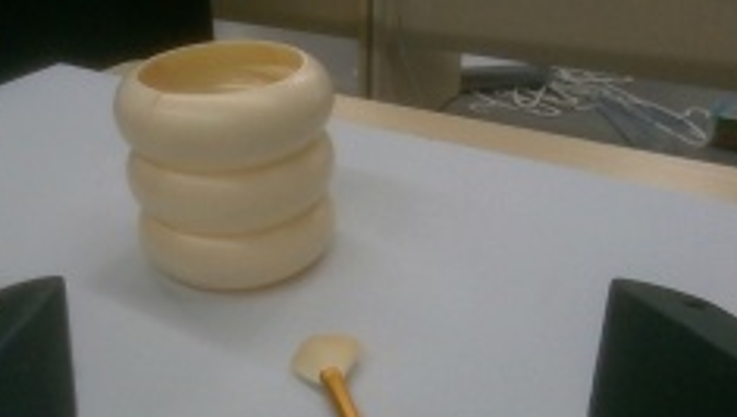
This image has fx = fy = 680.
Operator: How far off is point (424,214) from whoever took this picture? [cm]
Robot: 39.6 cm
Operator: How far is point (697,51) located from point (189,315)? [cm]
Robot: 147.4 cm
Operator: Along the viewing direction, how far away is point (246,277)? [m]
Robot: 0.318 m
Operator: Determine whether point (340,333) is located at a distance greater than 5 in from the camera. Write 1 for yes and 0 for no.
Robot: 1
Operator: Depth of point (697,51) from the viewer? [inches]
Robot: 60.2 in
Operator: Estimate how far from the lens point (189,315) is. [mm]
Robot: 310 mm
